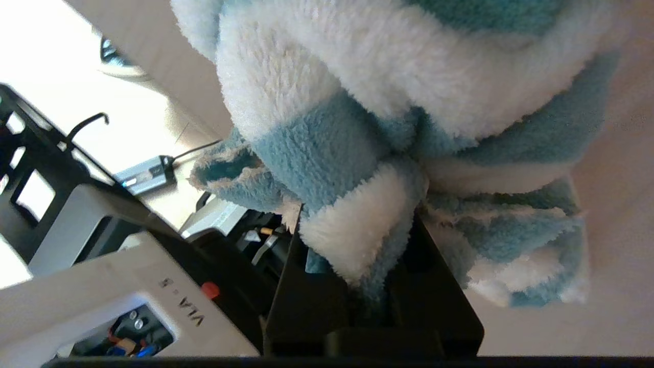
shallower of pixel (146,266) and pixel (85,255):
pixel (146,266)
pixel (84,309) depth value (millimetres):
262
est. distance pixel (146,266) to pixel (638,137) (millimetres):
416
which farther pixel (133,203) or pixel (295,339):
pixel (133,203)
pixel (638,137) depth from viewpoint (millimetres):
205
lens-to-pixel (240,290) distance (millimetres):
404
